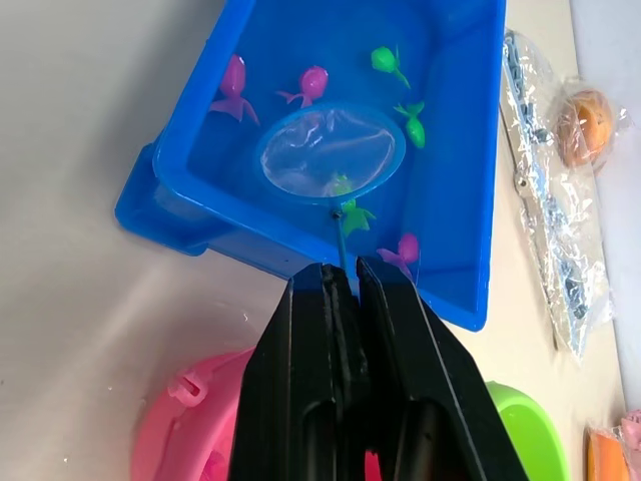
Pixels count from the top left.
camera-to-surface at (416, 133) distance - 0.29 meters
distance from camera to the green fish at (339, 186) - 0.19 meters
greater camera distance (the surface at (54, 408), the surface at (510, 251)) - the surface at (510, 251)
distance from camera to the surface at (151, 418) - 0.16 meters
